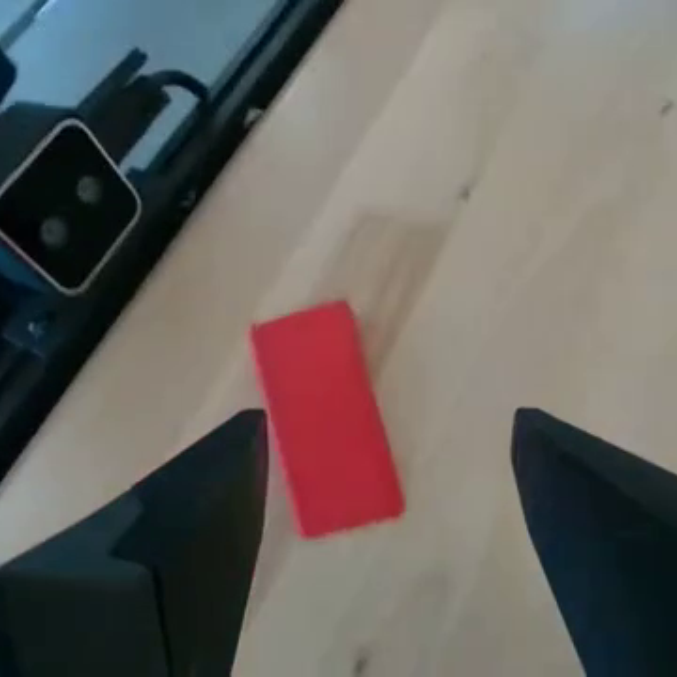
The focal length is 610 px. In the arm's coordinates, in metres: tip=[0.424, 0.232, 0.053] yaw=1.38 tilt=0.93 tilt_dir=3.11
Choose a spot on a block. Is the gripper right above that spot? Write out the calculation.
Block: pixel (330, 442)
Where the gripper would land: (432, 524)
Offset right in the picture ≈ -0.025 m
Offset up in the picture ≈ 0.020 m
Picture right, in the arm's axes = (cos(yaw), sin(yaw)) = (cos(1.38), sin(1.38)) = (0.190, 0.982)
Picture up, in the arm's axes = (-sin(yaw), cos(yaw)) = (-0.982, 0.190)
Move = offset right × picture right + offset up × picture up = -0.025 × (0.190, 0.982) + 0.020 × (-0.982, 0.190) = (-0.024, -0.021) m
New position = tip + move = (0.424, 0.232) + (-0.024, -0.021) = (0.400, 0.211) m
Length of the move = √((-0.024)² + (-0.021)²) = 0.032 m
Lined up (within 0.02 m)? 0.032 ≥ 0.02, so no
